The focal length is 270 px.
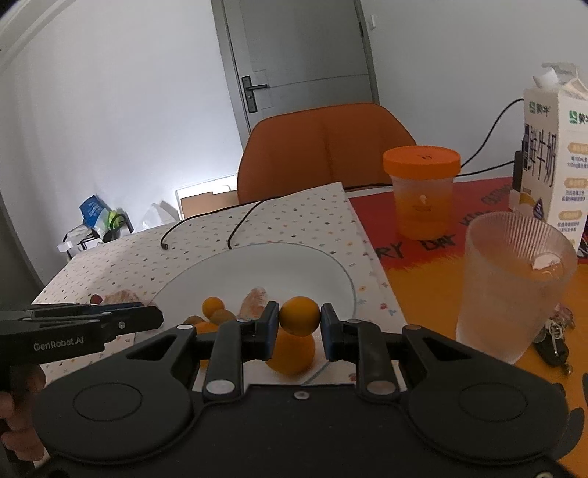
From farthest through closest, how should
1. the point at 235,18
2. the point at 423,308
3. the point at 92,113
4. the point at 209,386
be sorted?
the point at 92,113
the point at 235,18
the point at 423,308
the point at 209,386

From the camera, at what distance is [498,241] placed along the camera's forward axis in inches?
6.84

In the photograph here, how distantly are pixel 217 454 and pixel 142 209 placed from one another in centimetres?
207.6

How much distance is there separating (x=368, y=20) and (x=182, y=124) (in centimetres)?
131.5

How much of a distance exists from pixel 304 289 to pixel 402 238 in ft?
0.538

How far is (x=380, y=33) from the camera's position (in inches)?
44.13

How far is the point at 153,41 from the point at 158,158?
82.2 centimetres

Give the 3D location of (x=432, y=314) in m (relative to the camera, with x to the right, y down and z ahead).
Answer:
(0.121, 0.067, 0.229)

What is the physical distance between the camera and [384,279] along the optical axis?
0.900ft

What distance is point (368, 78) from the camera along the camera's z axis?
4.707 ft

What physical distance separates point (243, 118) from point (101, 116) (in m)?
1.079

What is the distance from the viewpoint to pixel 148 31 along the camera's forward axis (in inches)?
45.82

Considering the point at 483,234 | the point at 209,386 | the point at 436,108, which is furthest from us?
the point at 436,108

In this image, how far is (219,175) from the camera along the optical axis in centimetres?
169.2

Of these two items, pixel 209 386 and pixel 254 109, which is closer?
pixel 209 386

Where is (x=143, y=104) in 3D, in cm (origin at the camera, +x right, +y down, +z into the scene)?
(-104.1, -90.5, 140.6)

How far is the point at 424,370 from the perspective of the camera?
6.1 centimetres

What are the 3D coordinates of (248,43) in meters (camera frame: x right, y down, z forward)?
(-0.314, -1.171, 1.286)

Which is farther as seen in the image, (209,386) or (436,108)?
(436,108)

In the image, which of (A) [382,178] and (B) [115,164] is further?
(B) [115,164]

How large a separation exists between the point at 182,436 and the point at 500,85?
87.8cm

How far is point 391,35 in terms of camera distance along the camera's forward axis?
101.4 centimetres

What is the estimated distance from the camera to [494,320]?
14.1cm
